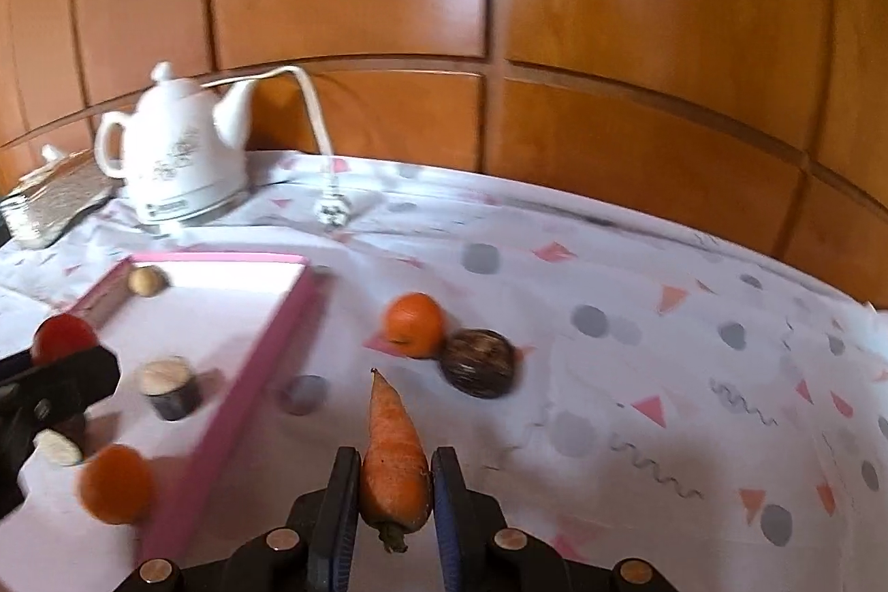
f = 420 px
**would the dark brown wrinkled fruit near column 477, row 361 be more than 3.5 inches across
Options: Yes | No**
No

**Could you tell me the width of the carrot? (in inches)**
0.7 inches

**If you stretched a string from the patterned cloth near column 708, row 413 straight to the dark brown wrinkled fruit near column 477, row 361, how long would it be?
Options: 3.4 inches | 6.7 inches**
6.7 inches

